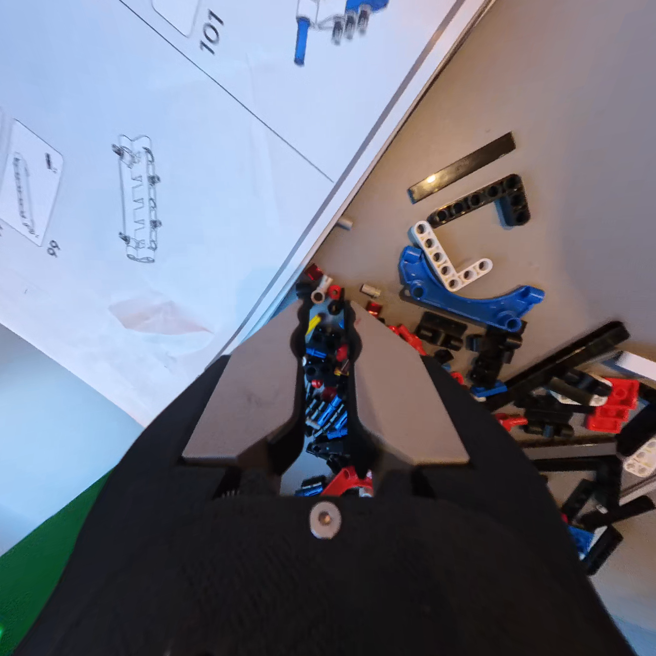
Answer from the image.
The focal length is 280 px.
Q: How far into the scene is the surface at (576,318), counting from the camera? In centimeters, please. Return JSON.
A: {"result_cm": 14.6}
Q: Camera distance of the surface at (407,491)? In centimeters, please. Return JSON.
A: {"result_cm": 5.7}
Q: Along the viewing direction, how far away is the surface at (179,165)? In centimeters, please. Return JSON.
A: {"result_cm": 12.5}
